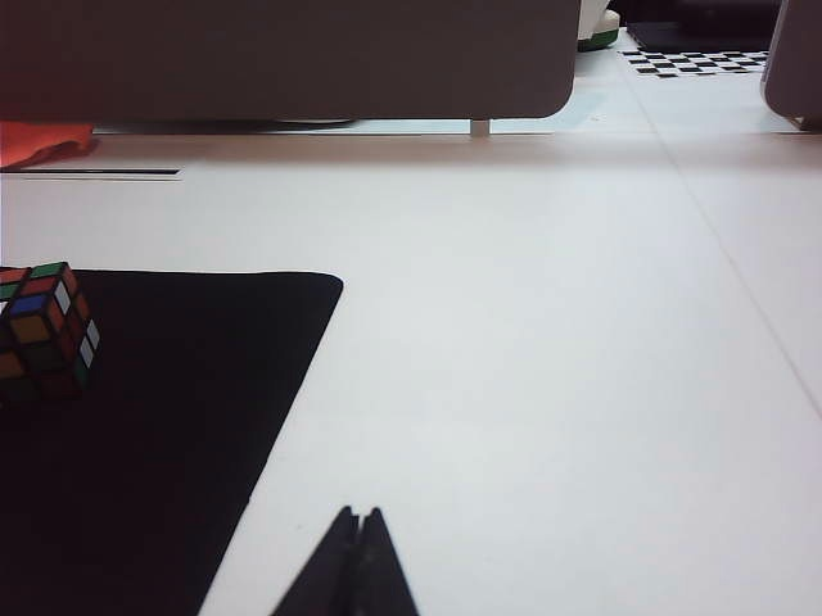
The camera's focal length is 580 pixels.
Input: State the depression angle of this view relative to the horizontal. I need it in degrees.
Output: about 34°
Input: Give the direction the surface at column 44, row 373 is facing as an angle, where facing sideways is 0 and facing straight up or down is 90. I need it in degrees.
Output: about 2°
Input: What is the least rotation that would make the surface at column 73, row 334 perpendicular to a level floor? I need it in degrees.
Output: about 1°
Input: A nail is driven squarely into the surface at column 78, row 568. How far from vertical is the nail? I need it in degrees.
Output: about 1°
